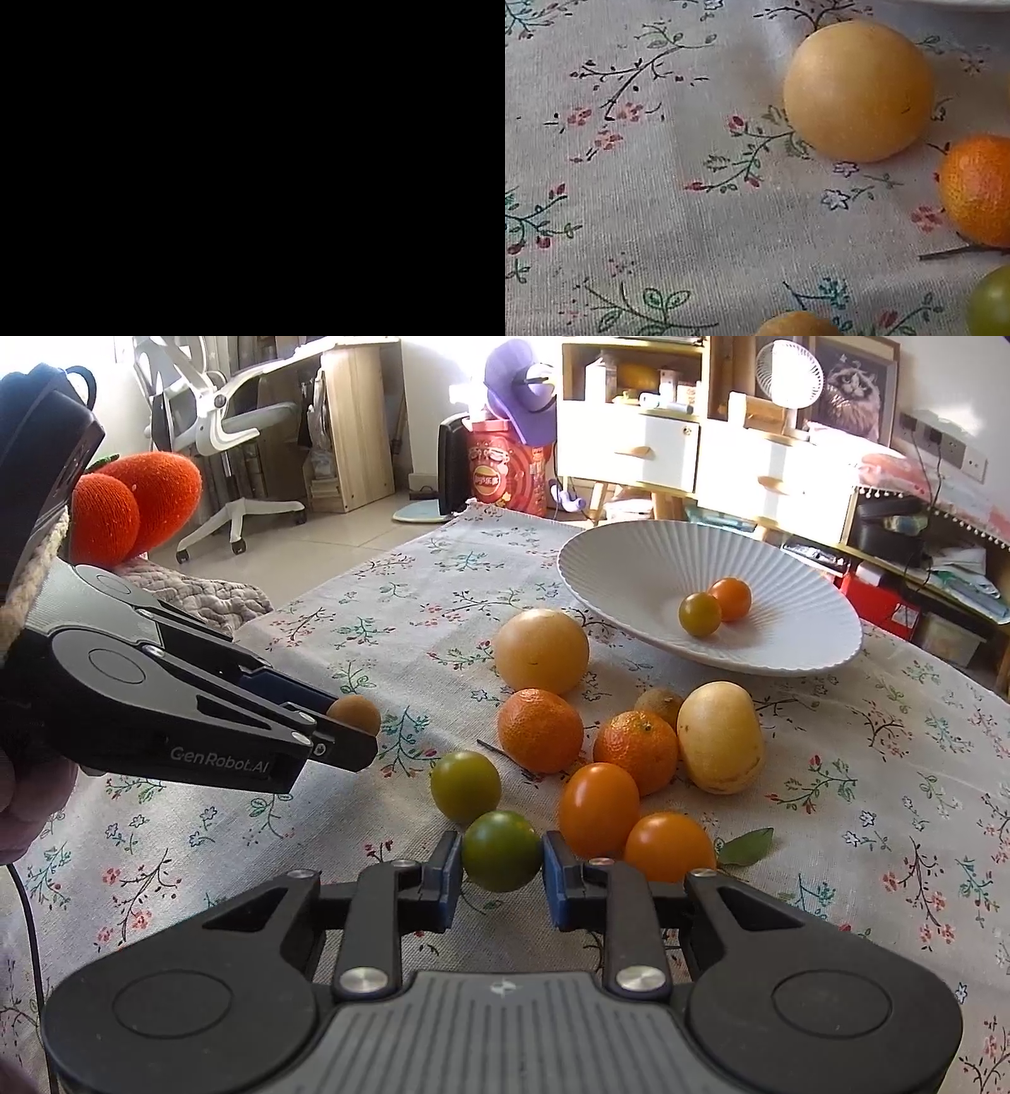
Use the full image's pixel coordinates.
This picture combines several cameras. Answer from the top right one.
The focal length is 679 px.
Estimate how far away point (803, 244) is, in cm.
20.3
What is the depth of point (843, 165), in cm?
22.9
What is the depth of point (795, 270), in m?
0.196
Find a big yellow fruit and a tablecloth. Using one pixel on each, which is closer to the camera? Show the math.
Big yellow fruit: at (856, 90), depth ~ 21.0 cm
Tablecloth: at (526, 137), depth ~ 23.6 cm
Depths: 21.0 < 23.6
Closer: big yellow fruit
